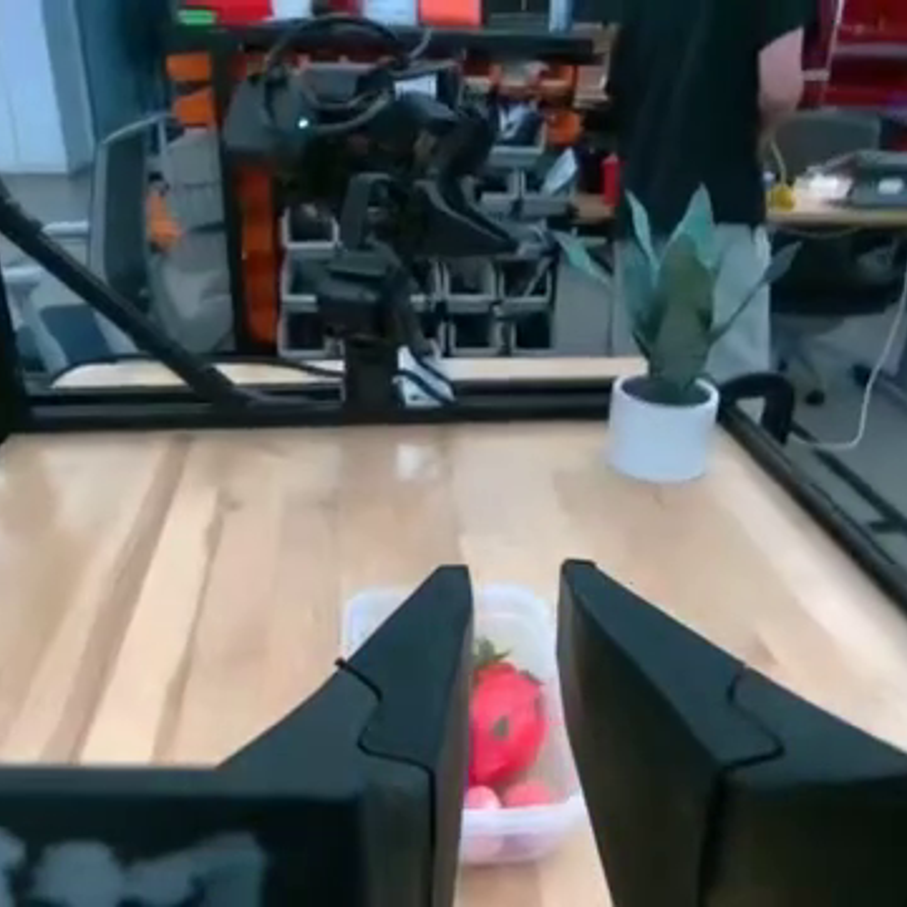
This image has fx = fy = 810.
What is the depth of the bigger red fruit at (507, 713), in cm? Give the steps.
Real span ≈ 5.9 cm
Edges: (507, 668), (507, 782)
Apparent span = 782 − 668 = 114 px
Distance from the camera = focal length × real span / apparent span = 810 × 5.9 / 114 = 41.9 cm
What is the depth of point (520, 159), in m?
2.343
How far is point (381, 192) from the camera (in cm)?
60.6
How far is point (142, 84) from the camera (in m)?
5.107
